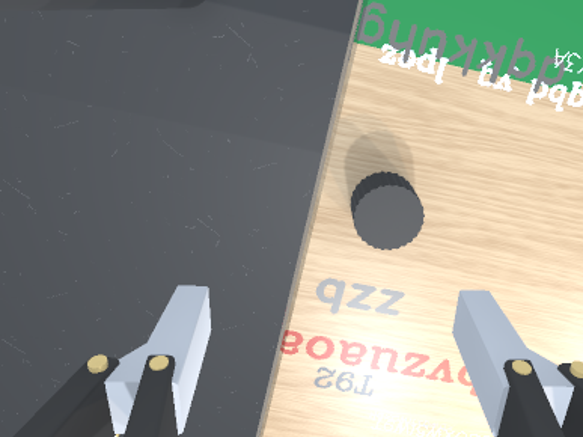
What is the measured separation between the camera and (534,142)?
249mm

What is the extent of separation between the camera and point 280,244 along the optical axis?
3.275 feet

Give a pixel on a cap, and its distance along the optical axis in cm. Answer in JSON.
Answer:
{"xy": [386, 211], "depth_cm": 24.4}

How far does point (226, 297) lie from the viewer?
105.1 cm

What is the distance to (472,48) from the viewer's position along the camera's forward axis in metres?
0.232

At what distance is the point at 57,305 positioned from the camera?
3.518ft

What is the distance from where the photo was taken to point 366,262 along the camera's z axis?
28.0 cm

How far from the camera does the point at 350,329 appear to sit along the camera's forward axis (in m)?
0.298

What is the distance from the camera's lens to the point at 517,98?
240 mm

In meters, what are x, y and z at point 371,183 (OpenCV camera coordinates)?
(0.040, -0.018, 0.248)

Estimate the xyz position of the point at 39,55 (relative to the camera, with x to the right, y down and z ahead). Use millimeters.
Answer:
(-434, -284, 869)
